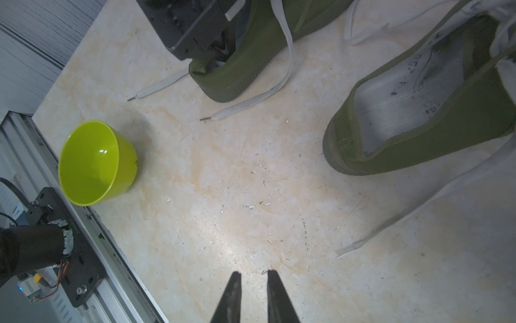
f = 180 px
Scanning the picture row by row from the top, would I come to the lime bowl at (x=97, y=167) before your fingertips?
yes
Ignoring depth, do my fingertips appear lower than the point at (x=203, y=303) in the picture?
no
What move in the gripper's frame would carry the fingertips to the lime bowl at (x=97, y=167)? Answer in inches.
left: 10.2 inches, down: 1.6 inches, forward: 7.9 inches
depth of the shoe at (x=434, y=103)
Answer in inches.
7.2 inches
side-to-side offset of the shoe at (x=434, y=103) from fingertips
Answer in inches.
right: 7.1 inches
